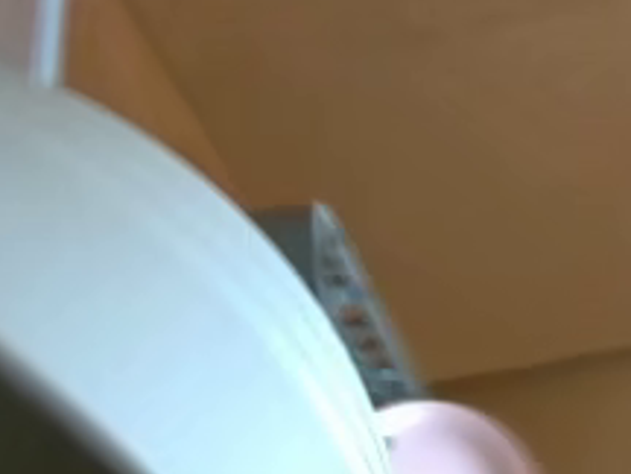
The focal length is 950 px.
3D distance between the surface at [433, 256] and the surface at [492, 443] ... 233 mm
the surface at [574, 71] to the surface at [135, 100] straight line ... 351 mm
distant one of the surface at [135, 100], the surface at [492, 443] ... the surface at [492, 443]
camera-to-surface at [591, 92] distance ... 776 mm
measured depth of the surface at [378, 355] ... 891 mm
